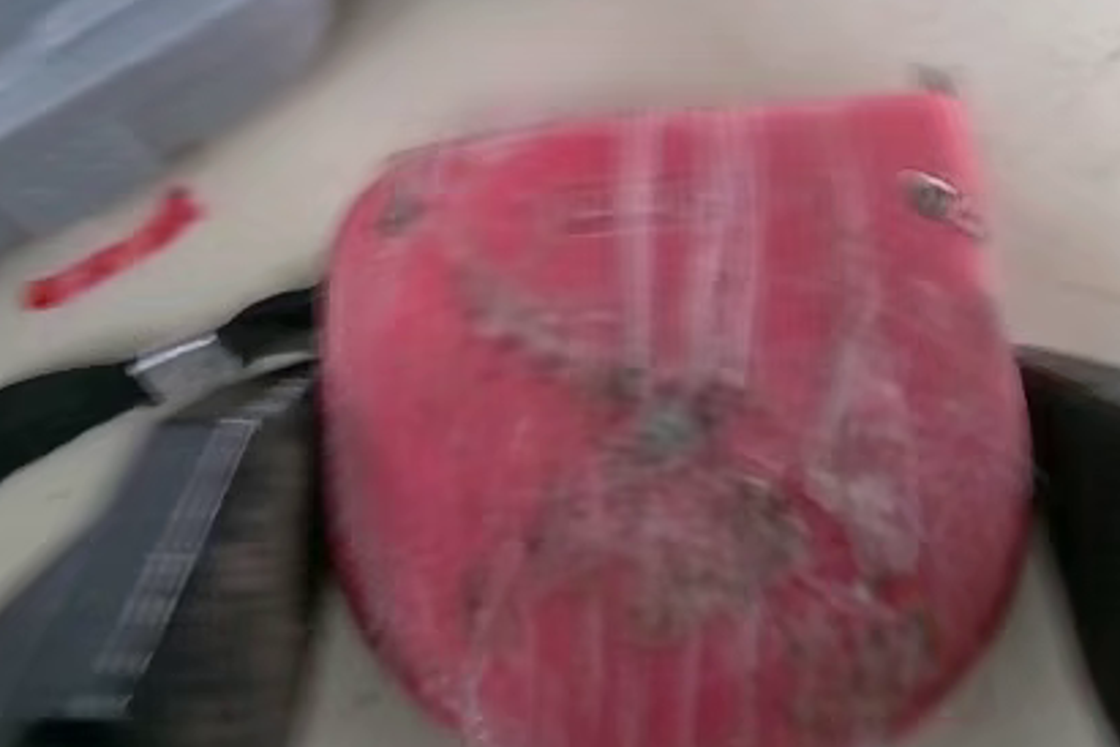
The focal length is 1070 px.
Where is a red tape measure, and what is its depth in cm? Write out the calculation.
Pixel: (677, 432)
Endpoints: (327, 483), (1025, 426)
Size in pixels = sqrt((1025 - 327)^2 + (483 - 426)^2) = 700 px
Actual size: about 5.6 cm
Depth = focal length * actual size / size in pixels = 1070 * 5.6 / 700 = 8.6 cm
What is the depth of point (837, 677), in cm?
7.8
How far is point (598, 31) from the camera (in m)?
0.11
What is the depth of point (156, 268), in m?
0.10
